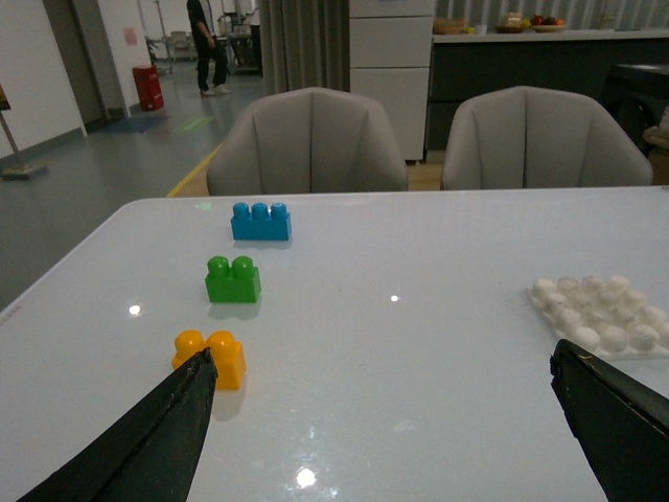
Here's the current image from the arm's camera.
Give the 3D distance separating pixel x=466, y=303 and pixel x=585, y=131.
29.0 inches
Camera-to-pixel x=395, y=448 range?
14.5 inches
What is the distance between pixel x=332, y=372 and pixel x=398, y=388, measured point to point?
2.8 inches
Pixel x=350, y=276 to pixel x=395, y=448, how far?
11.2 inches
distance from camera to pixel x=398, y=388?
16.8 inches
